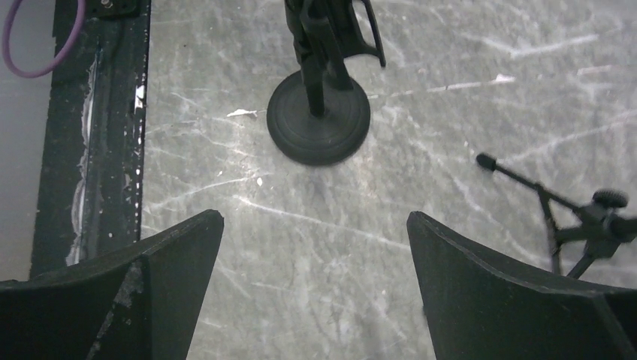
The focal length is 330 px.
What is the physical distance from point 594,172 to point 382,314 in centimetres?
26.4

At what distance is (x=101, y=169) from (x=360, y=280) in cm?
31.5

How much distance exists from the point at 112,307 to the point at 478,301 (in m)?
0.087

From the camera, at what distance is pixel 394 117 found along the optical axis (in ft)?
1.196

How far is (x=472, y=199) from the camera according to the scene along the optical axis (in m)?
0.336

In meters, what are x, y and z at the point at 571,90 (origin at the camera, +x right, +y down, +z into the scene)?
(0.275, -0.098, 0.359)

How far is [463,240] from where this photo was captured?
0.344 ft

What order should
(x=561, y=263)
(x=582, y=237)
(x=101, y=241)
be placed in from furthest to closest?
(x=101, y=241)
(x=561, y=263)
(x=582, y=237)

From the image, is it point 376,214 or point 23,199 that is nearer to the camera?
point 376,214

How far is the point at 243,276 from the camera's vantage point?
1.091ft

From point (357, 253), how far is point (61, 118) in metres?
0.383

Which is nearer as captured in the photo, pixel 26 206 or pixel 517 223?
pixel 517 223

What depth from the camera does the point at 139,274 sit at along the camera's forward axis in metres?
0.085

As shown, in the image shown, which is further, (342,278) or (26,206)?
(26,206)

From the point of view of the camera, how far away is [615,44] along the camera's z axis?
0.369 m

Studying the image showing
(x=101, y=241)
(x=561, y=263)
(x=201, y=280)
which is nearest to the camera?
(x=201, y=280)

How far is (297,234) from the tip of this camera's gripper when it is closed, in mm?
196

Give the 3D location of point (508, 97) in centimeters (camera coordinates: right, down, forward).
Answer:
(20.6, -9.1, 36.2)

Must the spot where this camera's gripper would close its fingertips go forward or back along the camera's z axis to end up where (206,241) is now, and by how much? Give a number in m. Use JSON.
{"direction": "back", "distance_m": 0.018}

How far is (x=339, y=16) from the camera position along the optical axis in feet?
0.669

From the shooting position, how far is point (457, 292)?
93mm

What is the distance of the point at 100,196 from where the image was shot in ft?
1.187

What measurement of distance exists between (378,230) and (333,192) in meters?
0.062

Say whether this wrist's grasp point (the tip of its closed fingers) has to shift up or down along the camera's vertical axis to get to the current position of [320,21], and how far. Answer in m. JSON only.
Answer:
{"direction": "up", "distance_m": 0.107}

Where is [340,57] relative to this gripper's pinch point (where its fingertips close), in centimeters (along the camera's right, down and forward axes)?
(1.6, -9.6, 5.8)

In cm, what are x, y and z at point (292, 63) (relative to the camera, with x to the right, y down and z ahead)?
(-3.8, -13.9, 39.1)

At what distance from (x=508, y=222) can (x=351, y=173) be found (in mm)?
166
